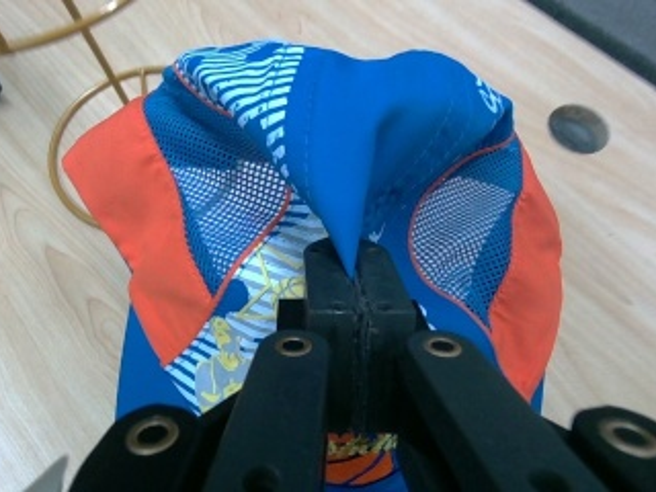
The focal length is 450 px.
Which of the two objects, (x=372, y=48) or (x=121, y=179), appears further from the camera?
(x=372, y=48)

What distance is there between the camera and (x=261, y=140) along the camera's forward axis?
111mm

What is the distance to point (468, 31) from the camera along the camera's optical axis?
16.36 inches

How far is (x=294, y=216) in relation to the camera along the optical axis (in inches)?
5.19

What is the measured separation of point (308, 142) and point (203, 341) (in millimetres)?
66

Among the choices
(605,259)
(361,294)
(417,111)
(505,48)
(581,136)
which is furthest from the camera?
(505,48)

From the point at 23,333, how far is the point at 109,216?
0.204 meters

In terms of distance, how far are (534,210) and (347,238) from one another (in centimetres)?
8.1

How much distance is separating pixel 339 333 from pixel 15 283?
31.8cm

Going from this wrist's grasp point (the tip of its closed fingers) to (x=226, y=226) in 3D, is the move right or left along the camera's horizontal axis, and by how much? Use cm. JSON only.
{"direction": "left", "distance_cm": 3.4}

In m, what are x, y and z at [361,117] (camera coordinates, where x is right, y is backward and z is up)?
(0.009, -0.117, 0.033)

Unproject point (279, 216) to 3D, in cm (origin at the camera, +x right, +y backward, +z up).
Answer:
(-1.5, -13.2, 0.9)

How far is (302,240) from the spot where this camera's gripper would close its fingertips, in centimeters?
2.3

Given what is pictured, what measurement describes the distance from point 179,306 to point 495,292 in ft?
0.319

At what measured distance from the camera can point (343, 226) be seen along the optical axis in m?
0.099

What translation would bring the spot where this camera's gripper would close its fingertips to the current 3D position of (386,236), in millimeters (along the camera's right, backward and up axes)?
(15, -28, 9)

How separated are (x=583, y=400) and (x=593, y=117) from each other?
234 millimetres

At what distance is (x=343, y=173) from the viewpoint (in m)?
0.106

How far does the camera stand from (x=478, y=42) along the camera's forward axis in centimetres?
41.2

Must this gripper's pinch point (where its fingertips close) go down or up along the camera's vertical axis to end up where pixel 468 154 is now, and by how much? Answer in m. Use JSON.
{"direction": "up", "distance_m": 0.035}

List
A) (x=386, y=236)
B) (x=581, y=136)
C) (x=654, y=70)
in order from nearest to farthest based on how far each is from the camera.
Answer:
(x=386, y=236) < (x=581, y=136) < (x=654, y=70)

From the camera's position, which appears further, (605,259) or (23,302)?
(605,259)

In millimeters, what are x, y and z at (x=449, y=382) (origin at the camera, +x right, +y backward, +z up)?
(17, -64, -19)

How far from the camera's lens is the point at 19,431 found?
0.885 feet

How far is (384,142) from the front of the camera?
12.0cm

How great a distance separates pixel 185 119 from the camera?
0.141m

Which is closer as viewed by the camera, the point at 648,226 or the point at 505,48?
the point at 648,226
